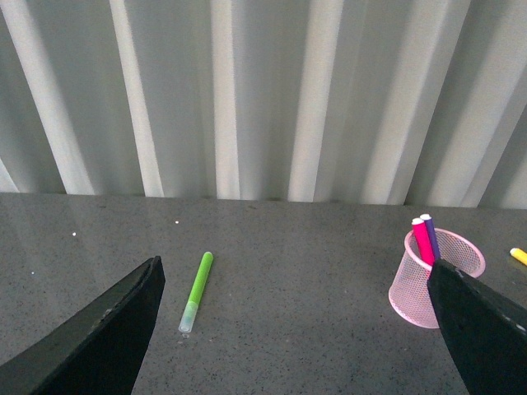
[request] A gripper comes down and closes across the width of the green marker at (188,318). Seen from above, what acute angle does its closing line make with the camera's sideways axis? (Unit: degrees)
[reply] 4 degrees.
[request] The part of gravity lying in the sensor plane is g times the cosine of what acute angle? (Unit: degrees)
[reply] 30 degrees.
